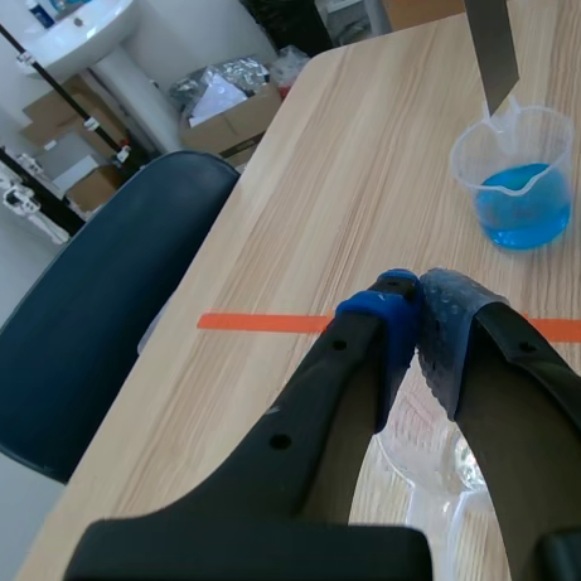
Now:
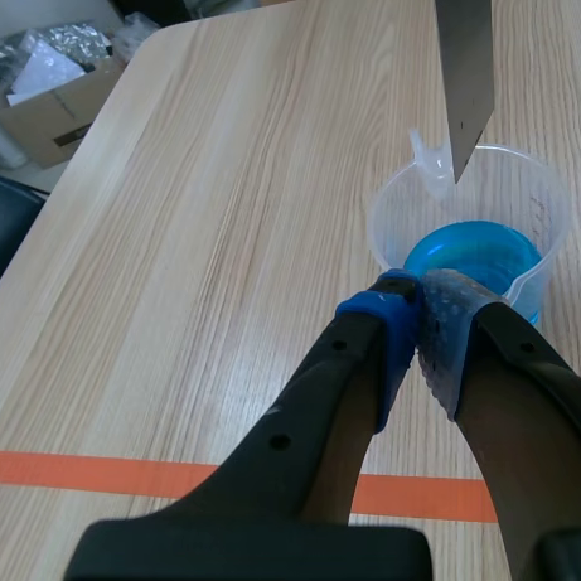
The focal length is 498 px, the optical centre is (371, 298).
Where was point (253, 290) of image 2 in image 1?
[379, 217]
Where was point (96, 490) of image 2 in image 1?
[279, 328]
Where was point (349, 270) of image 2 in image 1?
[445, 200]
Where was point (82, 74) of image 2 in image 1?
[244, 99]
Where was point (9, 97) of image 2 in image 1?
[190, 120]
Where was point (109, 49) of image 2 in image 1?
[266, 77]
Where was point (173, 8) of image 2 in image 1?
[318, 39]
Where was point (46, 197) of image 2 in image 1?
[242, 170]
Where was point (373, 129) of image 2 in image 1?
[470, 112]
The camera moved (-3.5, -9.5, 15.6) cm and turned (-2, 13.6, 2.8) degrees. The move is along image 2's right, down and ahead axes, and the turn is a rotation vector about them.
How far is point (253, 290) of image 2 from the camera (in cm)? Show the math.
Same point in image 1: (379, 217)
Lens distortion: small
Corrected for the turn = (379, 217) rotated by (2, -13.6, -2.8) degrees = (254, 199)
Parallax in y = 199 - 290 = -91 px
Pixels from centre = 199 - 298 = -99 px
Depth = (focal length * move down - pixels from centre * move ahead) / parallax = (498 * (-9.5) - (-99) * 15.6) / (-91) = (-4731 - (-1544.4)) / (-91) = -3186.6 / (-91) = 35.0 cm
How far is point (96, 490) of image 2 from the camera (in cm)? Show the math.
Same point in image 1: (279, 328)
Lens distortion: small
Corrected for the turn = (279, 328) rotated by (2, -13.6, -2.8) degrees = (150, 320)
Parallax in y = 320 - 490 = -170 px
Pixels from centre = 320 - 298 = 22 px
Depth = (focal length * move down - pixels from centre * move ahead) / parallax = (498 * (-9.5) - 22 * 15.6) / (-170) = (-4731 - 343.2) / (-170) = -5074.2 / (-170) = 29.8 cm
